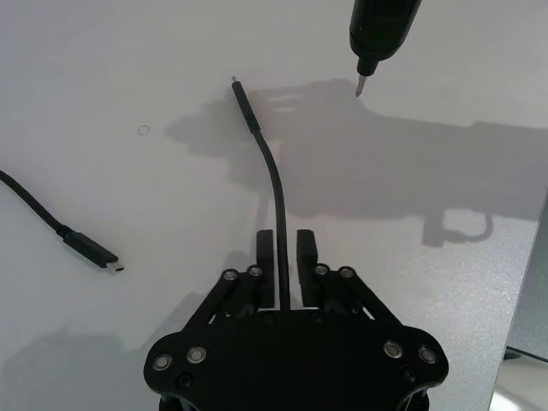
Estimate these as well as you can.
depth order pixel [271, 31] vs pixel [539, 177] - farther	Pixel [271, 31].
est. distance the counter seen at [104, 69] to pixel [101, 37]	3.2cm.
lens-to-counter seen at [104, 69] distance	24.0cm.
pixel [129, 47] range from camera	24.9cm.
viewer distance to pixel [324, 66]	24.4cm.
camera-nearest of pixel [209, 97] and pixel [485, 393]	Pixel [485, 393].
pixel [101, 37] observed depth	25.1cm.
